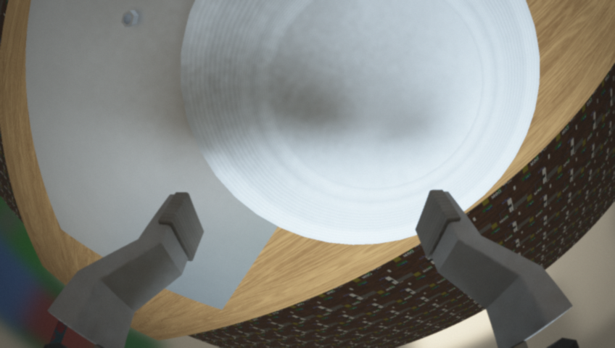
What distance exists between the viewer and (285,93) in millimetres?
121

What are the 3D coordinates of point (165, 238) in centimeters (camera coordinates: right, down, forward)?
(-4.6, 2.1, 6.5)

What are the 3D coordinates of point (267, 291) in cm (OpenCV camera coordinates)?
(-4.8, 14.2, 25.8)

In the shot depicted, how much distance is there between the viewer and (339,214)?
0.16 m

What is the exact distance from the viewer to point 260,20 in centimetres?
9.5

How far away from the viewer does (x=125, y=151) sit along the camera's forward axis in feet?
0.48

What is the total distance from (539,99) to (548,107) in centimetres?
1.9

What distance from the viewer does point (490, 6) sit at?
0.08 m

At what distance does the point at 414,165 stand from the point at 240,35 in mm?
130

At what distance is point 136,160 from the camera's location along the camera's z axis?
151 millimetres

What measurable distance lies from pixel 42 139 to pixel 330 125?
0.970 feet

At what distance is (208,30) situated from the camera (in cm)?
9.3

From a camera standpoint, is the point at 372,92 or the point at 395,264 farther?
the point at 395,264

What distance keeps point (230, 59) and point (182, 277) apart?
264 millimetres

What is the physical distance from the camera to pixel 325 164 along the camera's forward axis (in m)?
0.15

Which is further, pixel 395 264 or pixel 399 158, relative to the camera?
pixel 395 264

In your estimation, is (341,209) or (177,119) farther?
(341,209)
